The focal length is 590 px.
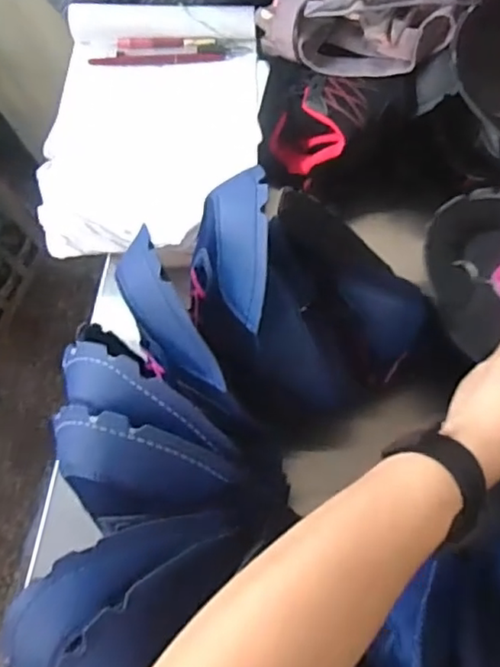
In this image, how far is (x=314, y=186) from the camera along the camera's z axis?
59.8cm

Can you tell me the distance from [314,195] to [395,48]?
6.73 inches

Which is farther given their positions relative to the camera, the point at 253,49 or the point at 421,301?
the point at 253,49

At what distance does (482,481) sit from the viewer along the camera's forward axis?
1.148 ft

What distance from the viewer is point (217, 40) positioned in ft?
2.002

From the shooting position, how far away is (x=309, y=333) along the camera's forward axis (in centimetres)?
44.1

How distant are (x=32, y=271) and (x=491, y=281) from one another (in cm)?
105.0

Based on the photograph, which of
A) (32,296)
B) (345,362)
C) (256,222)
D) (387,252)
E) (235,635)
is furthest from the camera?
(32,296)

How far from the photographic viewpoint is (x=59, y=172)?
58.2 centimetres

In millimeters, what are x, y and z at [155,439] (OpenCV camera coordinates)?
(-58, 64, 414)

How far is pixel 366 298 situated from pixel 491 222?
0.166 meters

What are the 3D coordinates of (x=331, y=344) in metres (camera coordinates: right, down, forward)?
(0.063, 0.006, 0.449)

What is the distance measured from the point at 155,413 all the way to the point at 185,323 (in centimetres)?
6.2

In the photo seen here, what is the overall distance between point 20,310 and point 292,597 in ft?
3.797

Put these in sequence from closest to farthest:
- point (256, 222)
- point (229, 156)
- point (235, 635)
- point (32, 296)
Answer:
point (235, 635)
point (256, 222)
point (229, 156)
point (32, 296)

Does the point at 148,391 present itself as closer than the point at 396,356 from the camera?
Yes

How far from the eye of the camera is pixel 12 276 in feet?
4.152

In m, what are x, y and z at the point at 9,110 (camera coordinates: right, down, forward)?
(-0.489, -0.464, 1.238)

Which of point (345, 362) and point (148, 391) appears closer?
point (148, 391)

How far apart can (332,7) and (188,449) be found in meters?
0.416

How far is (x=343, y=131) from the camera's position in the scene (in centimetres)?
55.9

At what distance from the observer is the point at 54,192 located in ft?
1.891

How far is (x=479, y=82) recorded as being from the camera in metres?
0.504
